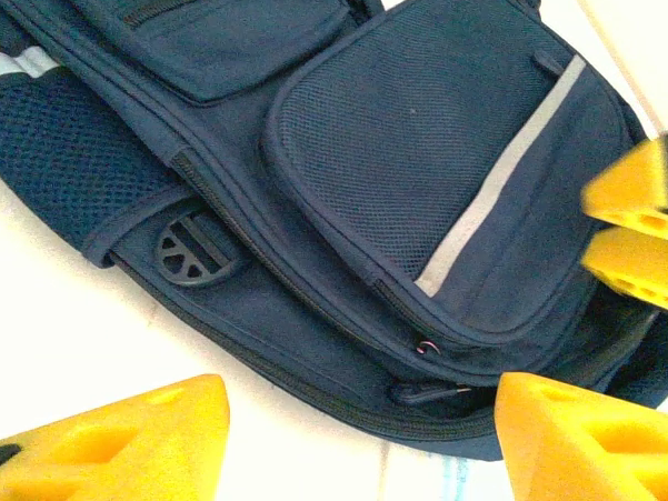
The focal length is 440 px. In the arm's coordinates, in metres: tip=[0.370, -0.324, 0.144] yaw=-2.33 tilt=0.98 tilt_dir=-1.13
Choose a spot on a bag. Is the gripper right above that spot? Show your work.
Bag: at (340, 181)
Spot straight below the gripper: (283, 409)
Error right in the image ≈ 0.017 m
Error up in the image ≈ 0.085 m
Image right, in the arm's axes = (cos(yaw), sin(yaw)) = (cos(-2.33), sin(-2.33)) = (-0.688, -0.725)
Image up, in the arm's axes = (-sin(yaw), cos(yaw)) = (0.725, -0.688)
Move = error right · image right + error up · image up = 0.017 · (-0.688, -0.725) + 0.085 · (0.725, -0.688) = (0.050, -0.071) m
Target = tip + move = (0.370, -0.324) + (0.050, -0.071) = (0.420, -0.395) m
Length of the move = √(0.050² + (-0.071)²) = 0.087 m
Lined up (within 0.02 m)? 0.087 ≥ 0.02, so no
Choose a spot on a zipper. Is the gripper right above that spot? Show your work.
Zipper: at (172, 0)
Spot straight below the gripper: (283, 409)
Error right in the image ≈ -0.057 m
Error up in the image ≈ 0.158 m
Image right, in the arm's axes = (cos(yaw), sin(yaw)) = (cos(-2.33), sin(-2.33)) = (-0.688, -0.725)
Image up, in the arm's axes = (-sin(yaw), cos(yaw)) = (0.725, -0.688)
Move = error right · image right + error up · image up = -0.057 · (-0.688, -0.725) + 0.158 · (0.725, -0.688) = (0.154, -0.067) m
Target = tip + move = (0.370, -0.324) + (0.154, -0.067) = (0.524, -0.391) m
Length of the move = √(0.154² + (-0.067)²) = 0.168 m
Lined up (within 0.02 m)? 0.168 ≥ 0.02, so no
